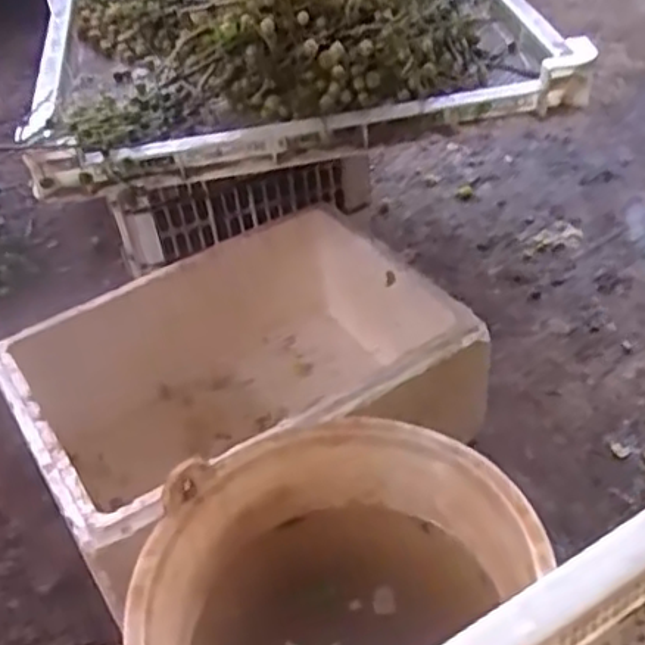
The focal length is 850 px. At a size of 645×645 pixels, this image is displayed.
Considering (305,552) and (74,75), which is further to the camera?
(74,75)

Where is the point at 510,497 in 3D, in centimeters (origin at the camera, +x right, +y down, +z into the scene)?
(14.8, 13.7, 68.2)

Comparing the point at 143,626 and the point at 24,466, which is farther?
the point at 24,466

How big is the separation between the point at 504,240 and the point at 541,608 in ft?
2.92

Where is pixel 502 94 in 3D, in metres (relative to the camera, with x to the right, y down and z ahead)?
(0.184, -0.233, 0.866)

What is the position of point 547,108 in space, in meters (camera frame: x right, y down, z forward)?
(0.231, -0.221, 0.874)

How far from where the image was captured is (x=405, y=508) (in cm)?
76.5

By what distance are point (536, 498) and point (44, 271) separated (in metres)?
0.86

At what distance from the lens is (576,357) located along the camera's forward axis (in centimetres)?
106.5

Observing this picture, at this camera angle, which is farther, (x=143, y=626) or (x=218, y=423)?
(x=218, y=423)

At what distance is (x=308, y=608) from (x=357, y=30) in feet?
1.82

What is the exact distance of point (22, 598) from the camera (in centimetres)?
90.3

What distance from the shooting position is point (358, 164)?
1.14m

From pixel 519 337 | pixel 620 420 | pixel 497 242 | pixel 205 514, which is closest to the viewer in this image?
pixel 205 514

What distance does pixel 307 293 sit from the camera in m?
1.09

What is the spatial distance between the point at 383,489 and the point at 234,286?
1.262ft

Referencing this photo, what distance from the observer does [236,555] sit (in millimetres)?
761

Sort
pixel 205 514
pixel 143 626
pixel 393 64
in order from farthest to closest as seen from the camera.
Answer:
pixel 393 64 → pixel 205 514 → pixel 143 626

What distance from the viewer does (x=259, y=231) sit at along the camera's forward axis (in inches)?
41.54

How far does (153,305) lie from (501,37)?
1.706 feet

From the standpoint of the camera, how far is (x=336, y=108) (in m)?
0.86

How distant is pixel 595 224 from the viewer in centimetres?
127.1

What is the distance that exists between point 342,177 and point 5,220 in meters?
0.71
